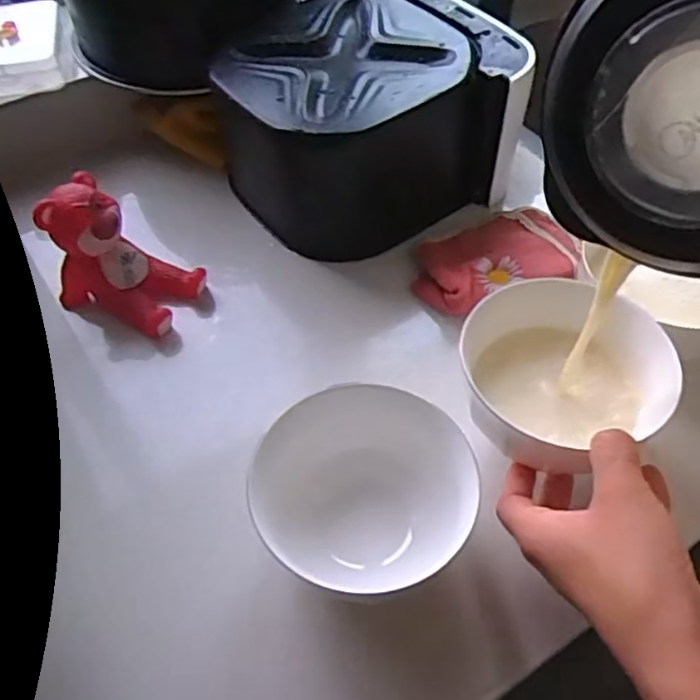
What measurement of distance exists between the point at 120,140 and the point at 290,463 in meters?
0.445

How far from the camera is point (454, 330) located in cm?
49.8

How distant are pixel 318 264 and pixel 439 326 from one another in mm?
115

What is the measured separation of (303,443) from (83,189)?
259 millimetres

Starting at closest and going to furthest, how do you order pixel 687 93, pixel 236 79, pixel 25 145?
pixel 687 93, pixel 236 79, pixel 25 145

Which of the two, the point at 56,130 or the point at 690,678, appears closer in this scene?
the point at 690,678

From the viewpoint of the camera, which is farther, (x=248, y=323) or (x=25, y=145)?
(x=25, y=145)

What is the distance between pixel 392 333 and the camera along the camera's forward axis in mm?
501

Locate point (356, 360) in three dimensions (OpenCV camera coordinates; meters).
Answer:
(0.005, 0.008, 0.497)

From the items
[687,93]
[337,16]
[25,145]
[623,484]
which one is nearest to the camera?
[687,93]

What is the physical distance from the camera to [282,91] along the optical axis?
49.8 centimetres

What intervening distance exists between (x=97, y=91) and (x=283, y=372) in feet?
1.139

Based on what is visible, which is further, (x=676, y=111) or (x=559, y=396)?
(x=559, y=396)

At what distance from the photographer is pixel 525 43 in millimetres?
507

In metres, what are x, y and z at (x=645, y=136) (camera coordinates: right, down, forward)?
(0.110, -0.079, 0.241)

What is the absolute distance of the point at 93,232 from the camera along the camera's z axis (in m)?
0.471

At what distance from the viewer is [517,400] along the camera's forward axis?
1.294 ft

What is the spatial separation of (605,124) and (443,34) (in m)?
0.328

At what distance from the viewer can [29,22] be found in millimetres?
616

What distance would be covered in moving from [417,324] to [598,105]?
26.6 cm

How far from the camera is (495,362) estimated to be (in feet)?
1.363

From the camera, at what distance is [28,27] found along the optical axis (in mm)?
611

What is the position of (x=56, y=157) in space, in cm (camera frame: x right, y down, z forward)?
(-28.9, -18.9, 63.7)
